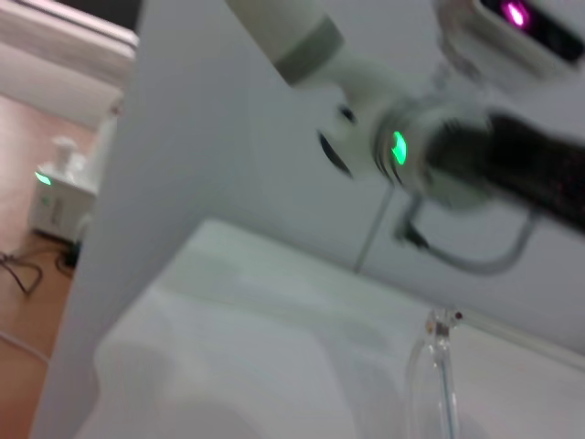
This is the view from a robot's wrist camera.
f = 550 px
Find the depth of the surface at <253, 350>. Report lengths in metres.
0.491m

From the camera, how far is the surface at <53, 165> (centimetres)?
183.4cm

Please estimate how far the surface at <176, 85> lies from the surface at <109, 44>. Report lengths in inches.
158.9in

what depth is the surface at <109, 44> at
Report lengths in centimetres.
435.1cm

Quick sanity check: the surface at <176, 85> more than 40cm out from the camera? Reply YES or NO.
YES

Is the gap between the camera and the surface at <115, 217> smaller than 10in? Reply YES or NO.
NO

